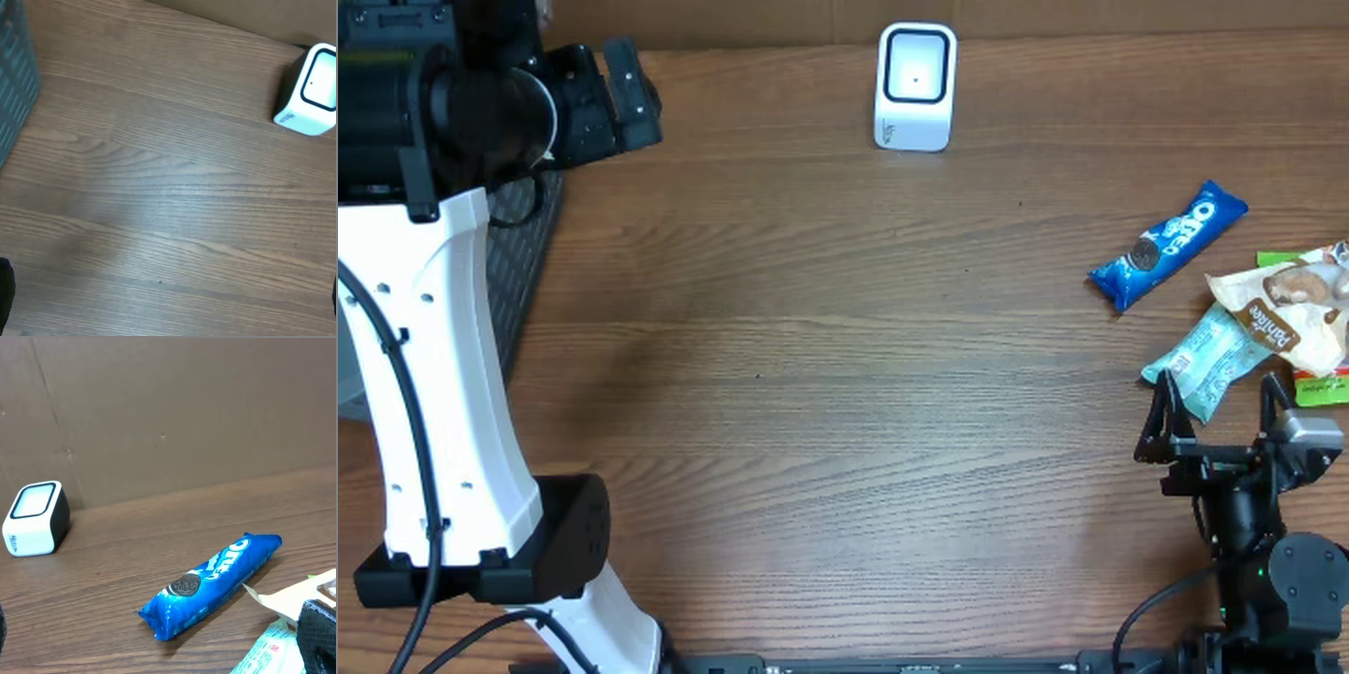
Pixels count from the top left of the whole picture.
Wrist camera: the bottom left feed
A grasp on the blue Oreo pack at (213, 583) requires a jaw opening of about 0.051 m.
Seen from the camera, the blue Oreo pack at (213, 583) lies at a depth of 0.319 m.
